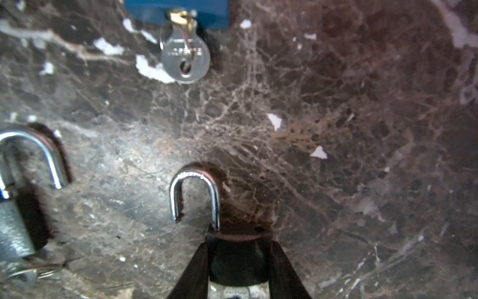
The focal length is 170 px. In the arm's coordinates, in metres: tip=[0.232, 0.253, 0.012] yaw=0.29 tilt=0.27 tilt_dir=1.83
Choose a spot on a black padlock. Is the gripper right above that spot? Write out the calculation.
Black padlock: at (238, 261)
Spot straight below the gripper: (235, 250)
Offset right in the image ≈ 0.001 m
Offset up in the image ≈ 0.005 m (as if seen from straight overhead; perspective puts the point's pixel below the landing spot)
Image right, in the arm's axes = (cos(yaw), sin(yaw)) = (cos(0.29), sin(0.29)) = (0.958, 0.286)
Image up, in the arm's axes = (-sin(yaw), cos(yaw)) = (-0.286, 0.958)
Move = offset right * image right + offset up * image up = 0.001 * (0.958, 0.286) + 0.005 * (-0.286, 0.958) = (0.000, 0.005) m
New position = tip + move = (0.232, 0.253) + (0.000, 0.005) = (0.232, 0.258) m
Distance to move = sqrt(0.000^2 + 0.005^2) = 0.005 m
Lined up (within 0.02 m)? 0.005 < 0.02, so yes
